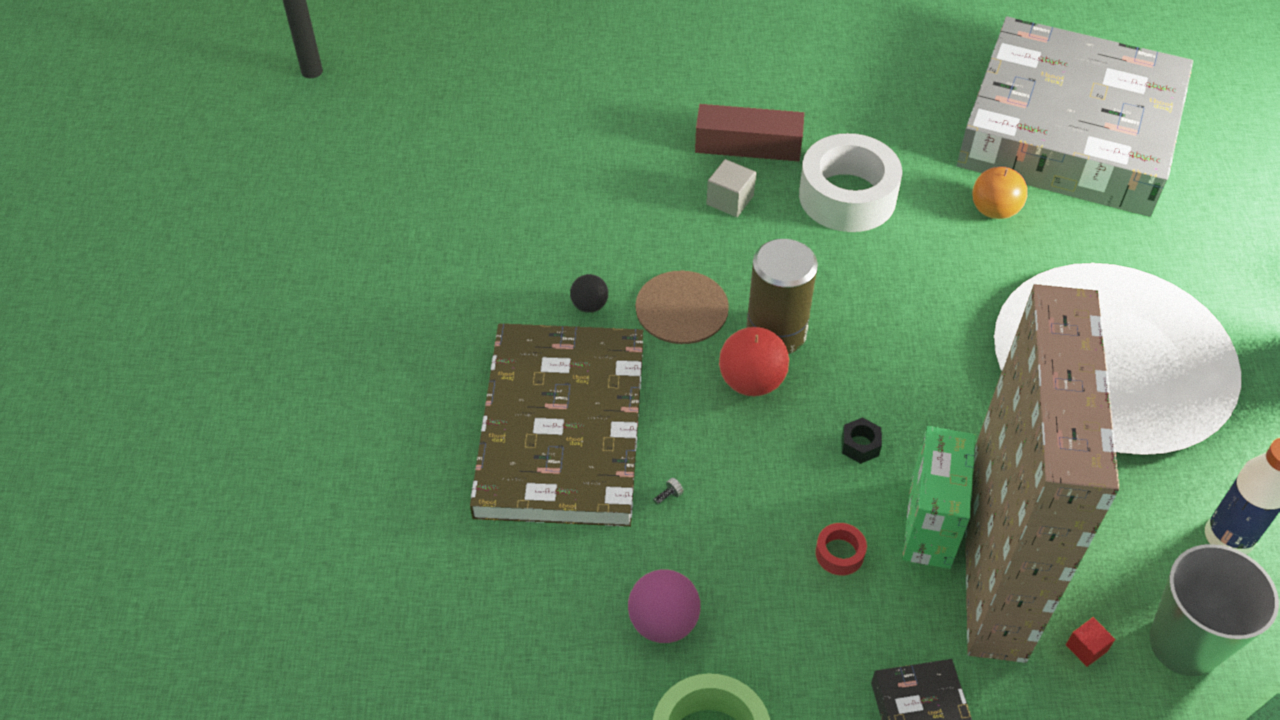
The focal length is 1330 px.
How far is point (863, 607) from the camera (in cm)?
125.7
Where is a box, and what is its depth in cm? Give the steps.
Position in the image: (1078, 115)
Edges: (980, 88), (1175, 139)
Apparent size = √((1175 - 980)² + (139 - 88)²) = 202 px
True size ≈ 23.3 cm
Depth = focal length × true size / apparent size = 1330 × 23.3 / 202 = 153.4 cm
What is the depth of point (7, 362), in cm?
143.5
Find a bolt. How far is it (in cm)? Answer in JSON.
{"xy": [670, 490], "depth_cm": 132.2}
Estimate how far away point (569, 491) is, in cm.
130.6
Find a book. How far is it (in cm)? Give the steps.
Position in the image: (560, 426)
Edges: (483, 419), (637, 429)
Apparent size = √((637 - 483)² + (429 - 419)²) = 154 px
True size ≈ 15.8 cm
Depth = focal length × true size / apparent size = 1330 × 15.8 / 154 = 136.5 cm
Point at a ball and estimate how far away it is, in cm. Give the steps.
Position in the image: (664, 606)
Edges: (648, 574), (680, 638)
Apparent size = √((680 - 648)² + (638 - 574)²) = 72 px
True size ≈ 6.3 cm
Depth = focal length × true size / apparent size = 1330 × 6.3 / 72 = 116.4 cm
